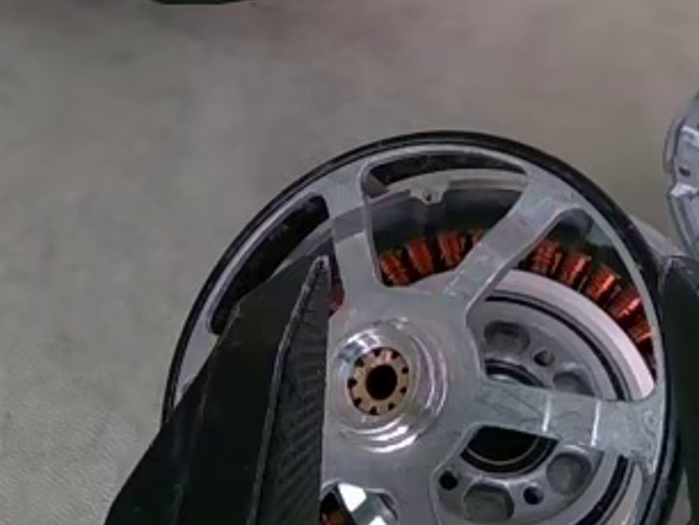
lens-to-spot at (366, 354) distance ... 4.6 inches.
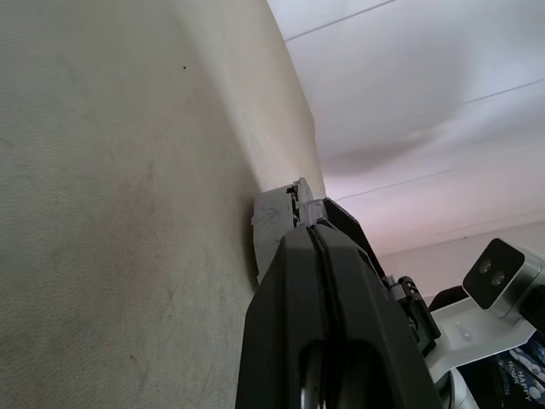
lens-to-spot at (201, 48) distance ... 8.1 inches.
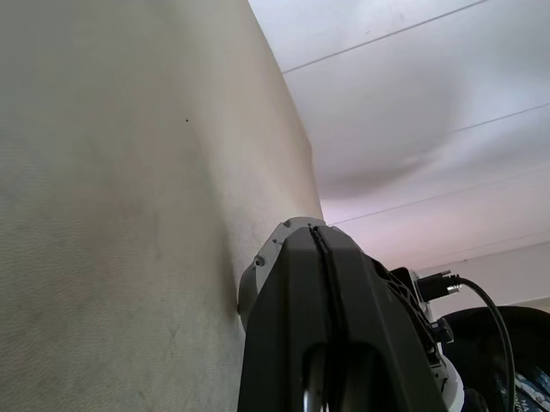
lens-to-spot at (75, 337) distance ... 3.2 inches.
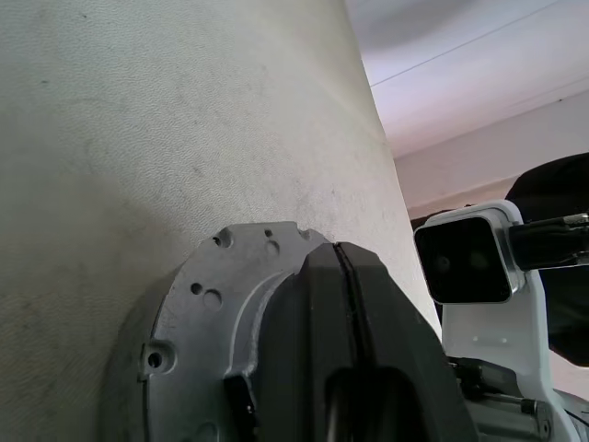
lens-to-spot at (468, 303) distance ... 6.6 inches.
